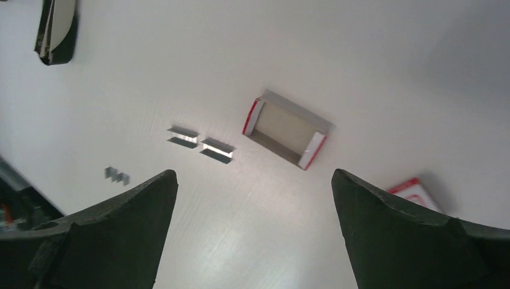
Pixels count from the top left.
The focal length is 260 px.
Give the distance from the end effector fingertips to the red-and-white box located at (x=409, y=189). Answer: 5.0 in
